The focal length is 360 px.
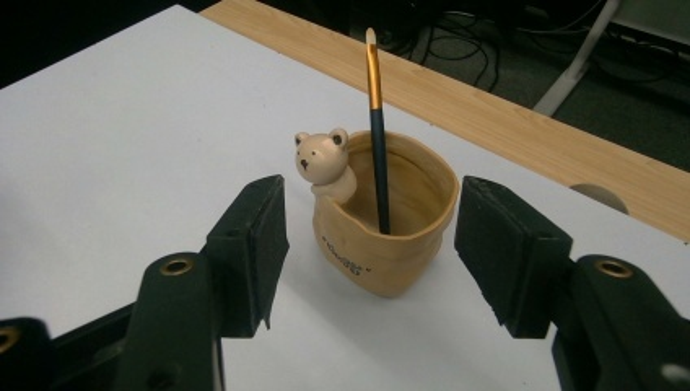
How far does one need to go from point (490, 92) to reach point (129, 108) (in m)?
1.416

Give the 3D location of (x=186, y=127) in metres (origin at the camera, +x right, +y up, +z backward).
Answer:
(-0.151, 0.064, -0.337)

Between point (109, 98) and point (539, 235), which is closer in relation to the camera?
point (539, 235)

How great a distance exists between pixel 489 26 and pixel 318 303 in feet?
6.303

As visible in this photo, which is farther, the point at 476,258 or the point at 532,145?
the point at 532,145

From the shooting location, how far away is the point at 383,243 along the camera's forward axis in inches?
6.76

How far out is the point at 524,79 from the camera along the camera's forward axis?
1.505m

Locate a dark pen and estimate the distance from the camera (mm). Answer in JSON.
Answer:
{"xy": [376, 139], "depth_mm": 193}

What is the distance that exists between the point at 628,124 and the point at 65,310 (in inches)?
67.36

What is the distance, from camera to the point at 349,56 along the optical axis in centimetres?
43.1

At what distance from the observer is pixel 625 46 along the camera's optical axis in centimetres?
163.8

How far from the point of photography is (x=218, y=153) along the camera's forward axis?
315 mm

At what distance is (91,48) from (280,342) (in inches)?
17.03

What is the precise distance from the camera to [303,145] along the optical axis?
6.98 inches

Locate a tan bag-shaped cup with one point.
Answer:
(389, 225)

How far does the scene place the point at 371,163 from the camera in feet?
0.733

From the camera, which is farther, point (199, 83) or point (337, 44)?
point (337, 44)

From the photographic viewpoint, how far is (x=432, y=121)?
35.8 centimetres

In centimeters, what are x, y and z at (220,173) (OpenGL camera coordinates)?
(-10.6, 1.9, -30.1)
